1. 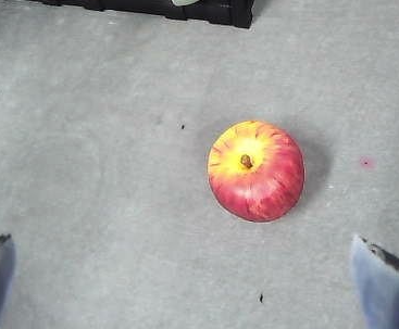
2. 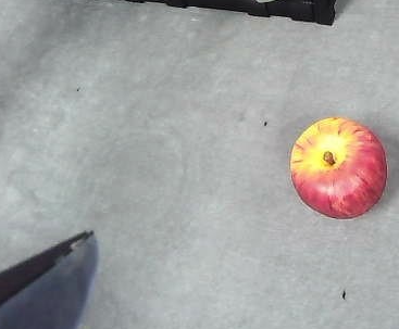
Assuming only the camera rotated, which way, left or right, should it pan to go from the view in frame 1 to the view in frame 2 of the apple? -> Left.
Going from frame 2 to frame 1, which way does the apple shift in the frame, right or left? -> Left.
